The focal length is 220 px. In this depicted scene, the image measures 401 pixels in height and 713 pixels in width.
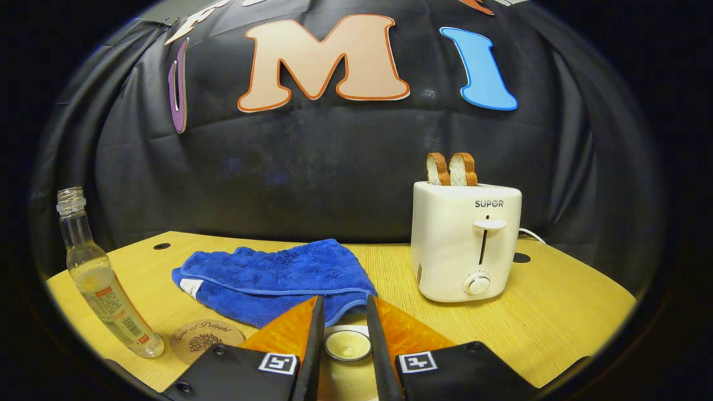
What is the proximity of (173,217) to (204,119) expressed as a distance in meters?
0.357

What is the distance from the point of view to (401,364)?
5.6cm

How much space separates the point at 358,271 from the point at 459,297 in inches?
5.62

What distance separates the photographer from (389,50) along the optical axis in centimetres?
35.8

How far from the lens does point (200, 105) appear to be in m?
0.388

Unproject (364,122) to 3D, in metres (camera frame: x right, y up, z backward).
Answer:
(0.017, 0.179, -0.402)

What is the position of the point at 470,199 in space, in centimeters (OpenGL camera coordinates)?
(12.1, 0.2, -20.0)

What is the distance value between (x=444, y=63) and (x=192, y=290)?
69.1cm

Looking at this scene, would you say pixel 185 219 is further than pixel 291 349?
Yes

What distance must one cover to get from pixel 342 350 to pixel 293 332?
31 millimetres

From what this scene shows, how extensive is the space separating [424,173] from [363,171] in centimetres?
12.9

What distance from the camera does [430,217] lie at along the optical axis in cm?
23.8

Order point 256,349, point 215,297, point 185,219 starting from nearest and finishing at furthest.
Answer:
point 256,349 < point 215,297 < point 185,219

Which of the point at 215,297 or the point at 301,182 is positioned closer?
the point at 215,297

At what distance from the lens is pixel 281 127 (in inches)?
15.90

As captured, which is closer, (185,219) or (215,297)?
(215,297)

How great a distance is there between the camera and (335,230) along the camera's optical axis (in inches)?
19.07

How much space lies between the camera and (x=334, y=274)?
26.3 cm

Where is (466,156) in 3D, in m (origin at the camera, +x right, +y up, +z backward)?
(0.169, 0.078, -0.285)

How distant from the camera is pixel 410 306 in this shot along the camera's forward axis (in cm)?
23.9

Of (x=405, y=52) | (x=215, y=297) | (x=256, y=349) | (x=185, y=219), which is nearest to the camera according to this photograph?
(x=256, y=349)

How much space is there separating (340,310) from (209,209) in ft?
1.603

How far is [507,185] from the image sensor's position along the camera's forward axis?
40.1 centimetres
